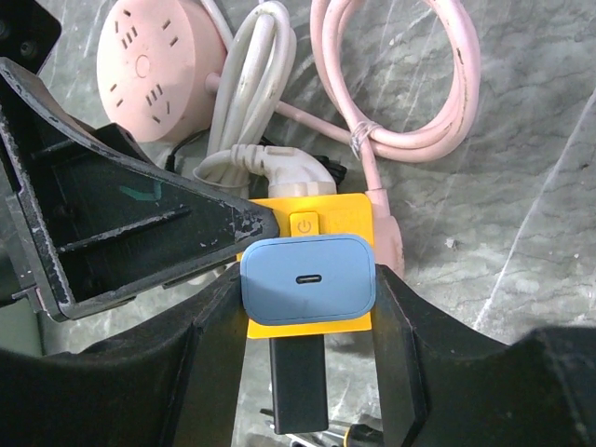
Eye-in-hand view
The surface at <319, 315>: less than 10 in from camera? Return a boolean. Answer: True
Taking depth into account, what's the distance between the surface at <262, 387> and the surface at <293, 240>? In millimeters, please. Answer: 195
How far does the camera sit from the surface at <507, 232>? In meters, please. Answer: 0.187
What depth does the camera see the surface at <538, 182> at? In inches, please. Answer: 7.0
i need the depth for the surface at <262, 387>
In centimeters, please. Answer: 28.9
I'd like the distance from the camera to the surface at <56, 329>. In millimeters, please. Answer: 442
